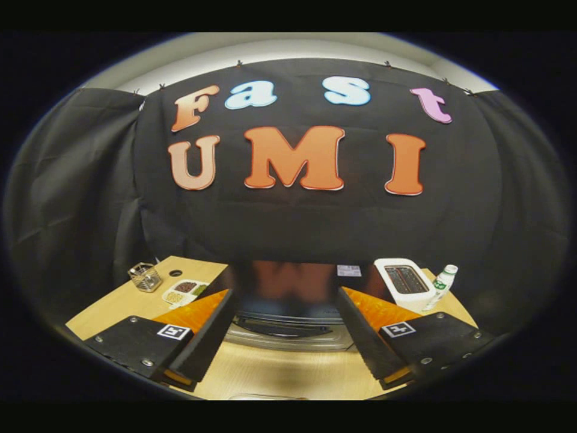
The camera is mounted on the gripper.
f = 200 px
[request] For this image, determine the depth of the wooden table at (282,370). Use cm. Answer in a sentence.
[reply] It's roughly 28.8 centimetres from the lens.
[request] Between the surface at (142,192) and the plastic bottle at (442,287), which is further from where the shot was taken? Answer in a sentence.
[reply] The surface at (142,192) is the farther one.
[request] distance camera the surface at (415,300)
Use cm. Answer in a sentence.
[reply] The camera is 37.5 centimetres from the surface at (415,300).
